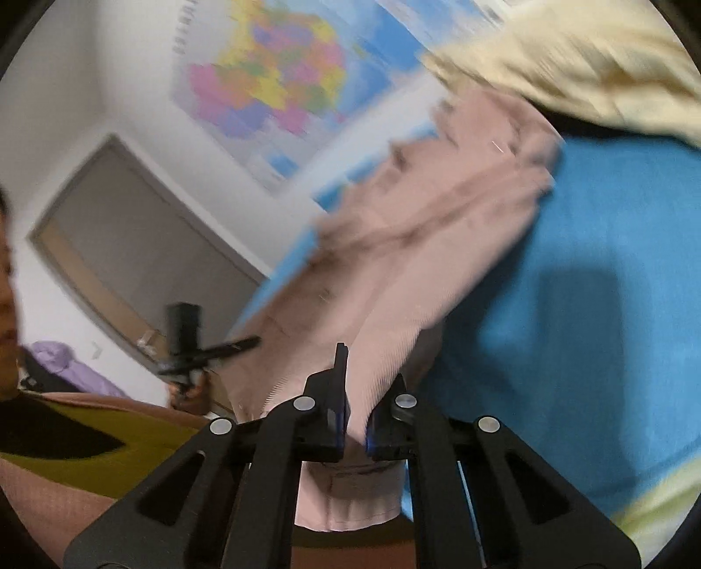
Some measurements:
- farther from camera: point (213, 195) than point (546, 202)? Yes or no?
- yes
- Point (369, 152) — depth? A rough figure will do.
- 0.56 m
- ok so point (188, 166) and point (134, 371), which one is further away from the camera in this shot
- point (134, 371)
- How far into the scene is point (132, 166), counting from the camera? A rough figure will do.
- 1.11 m
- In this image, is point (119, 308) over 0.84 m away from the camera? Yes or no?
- yes
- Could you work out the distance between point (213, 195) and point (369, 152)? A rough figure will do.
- 0.96 m
